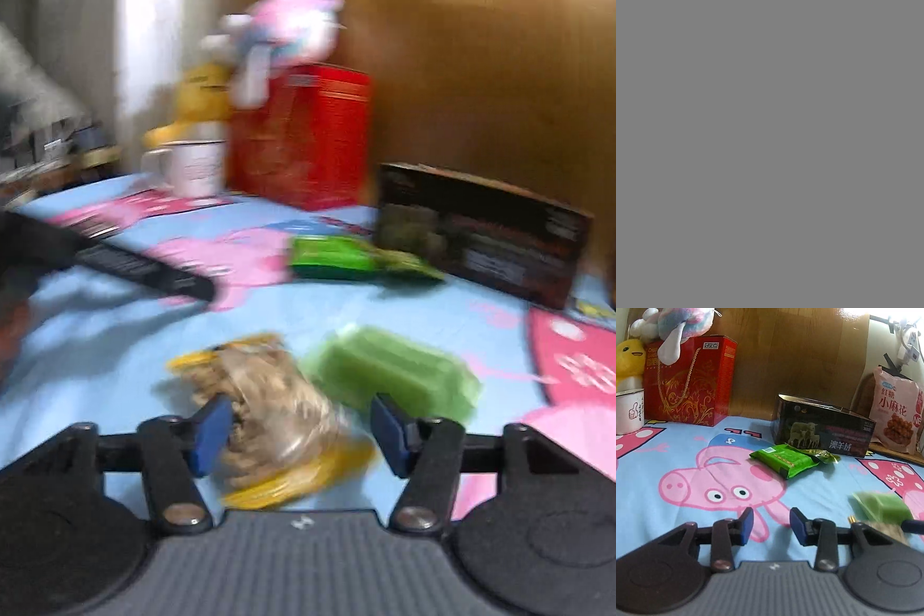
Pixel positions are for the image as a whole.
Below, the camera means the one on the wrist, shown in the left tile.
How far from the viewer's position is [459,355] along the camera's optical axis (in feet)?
0.738

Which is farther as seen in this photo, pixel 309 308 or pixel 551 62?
pixel 551 62

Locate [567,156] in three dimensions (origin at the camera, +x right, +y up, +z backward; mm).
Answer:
(316, 183, -376)

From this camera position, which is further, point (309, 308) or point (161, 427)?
point (309, 308)

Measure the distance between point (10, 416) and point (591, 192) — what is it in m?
0.584

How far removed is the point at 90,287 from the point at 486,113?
488 mm

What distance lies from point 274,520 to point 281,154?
0.522 metres

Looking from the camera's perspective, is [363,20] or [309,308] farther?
[363,20]

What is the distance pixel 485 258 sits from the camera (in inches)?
12.26

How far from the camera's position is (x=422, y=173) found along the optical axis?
1.063ft

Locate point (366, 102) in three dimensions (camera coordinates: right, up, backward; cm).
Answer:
(8.3, 28.6, -49.1)

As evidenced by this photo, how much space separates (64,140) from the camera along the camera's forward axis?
0.721m

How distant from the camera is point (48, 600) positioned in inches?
1.24

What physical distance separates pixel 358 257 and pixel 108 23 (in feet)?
2.869

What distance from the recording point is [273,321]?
25.6 cm

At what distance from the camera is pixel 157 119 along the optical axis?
81.3 centimetres

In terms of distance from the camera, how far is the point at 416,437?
9.5 cm

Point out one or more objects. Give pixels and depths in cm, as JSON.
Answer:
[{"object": "light green packet", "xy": [394, 376], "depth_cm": 14.7}, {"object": "dark green snack packet", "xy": [341, 257], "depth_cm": 30.2}, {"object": "open-topped black box", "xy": [483, 234], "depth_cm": 30.6}]
